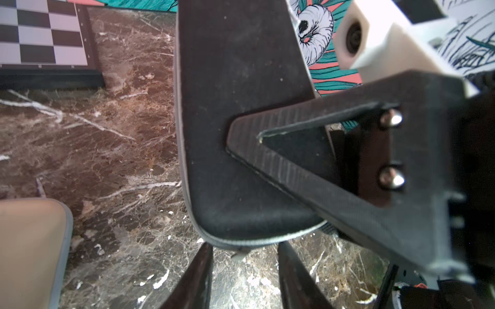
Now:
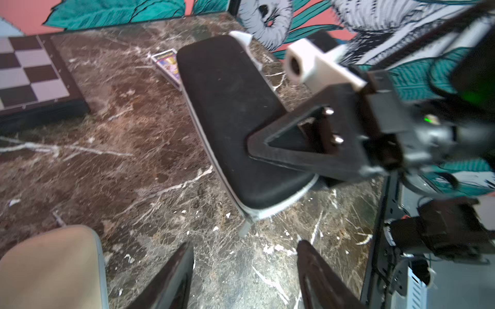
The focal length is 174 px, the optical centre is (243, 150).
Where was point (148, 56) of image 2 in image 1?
hidden
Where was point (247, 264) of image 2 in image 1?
[225, 291]
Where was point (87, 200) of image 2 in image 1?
[74, 175]
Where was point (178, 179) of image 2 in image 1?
[174, 176]
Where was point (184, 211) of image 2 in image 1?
[171, 212]
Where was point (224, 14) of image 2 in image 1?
hidden
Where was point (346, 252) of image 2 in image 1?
[343, 307]
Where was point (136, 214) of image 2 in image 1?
[120, 203]
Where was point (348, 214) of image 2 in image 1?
[352, 264]
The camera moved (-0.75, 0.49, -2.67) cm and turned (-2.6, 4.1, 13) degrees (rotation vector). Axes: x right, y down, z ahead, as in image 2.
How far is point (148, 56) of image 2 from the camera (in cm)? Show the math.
Match in image 1: hidden, so can't triangulate
Depth ≈ 38.5 cm
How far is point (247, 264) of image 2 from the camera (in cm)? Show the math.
Match in image 1: (225, 291)
Lens distortion: small, but non-square pixels can throw off triangulation
Depth ≈ 26.0 cm
